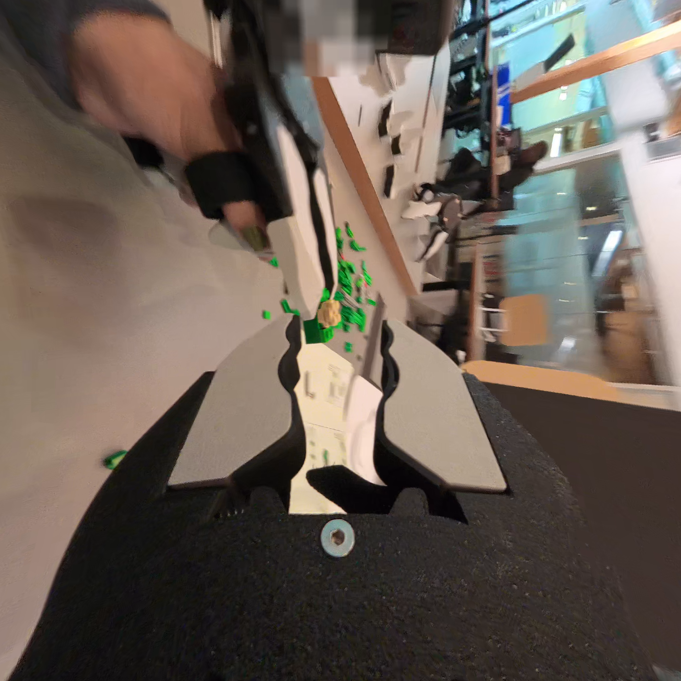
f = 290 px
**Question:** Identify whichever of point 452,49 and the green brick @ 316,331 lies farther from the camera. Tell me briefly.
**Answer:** Depth comparison of point 452,49 and the green brick @ 316,331: the farther is point 452,49.

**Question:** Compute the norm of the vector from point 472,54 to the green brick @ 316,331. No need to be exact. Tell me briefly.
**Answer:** The distance of point 472,54 from the green brick @ 316,331 is about 17 feet.

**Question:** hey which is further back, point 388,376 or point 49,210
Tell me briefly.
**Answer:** Depth comparison of point 388,376 and point 49,210: the farther is point 49,210.

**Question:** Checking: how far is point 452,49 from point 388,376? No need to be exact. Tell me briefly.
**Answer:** Going straight from point 452,49 to point 388,376 covers 17 feet.

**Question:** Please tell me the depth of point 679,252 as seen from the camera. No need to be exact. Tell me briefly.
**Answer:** Seen from the camera, point 679,252 lies at a depth of 11 feet.

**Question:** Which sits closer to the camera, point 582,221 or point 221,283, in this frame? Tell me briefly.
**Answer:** Measured from the camera, the closer of point 582,221 and point 221,283 is point 221,283.

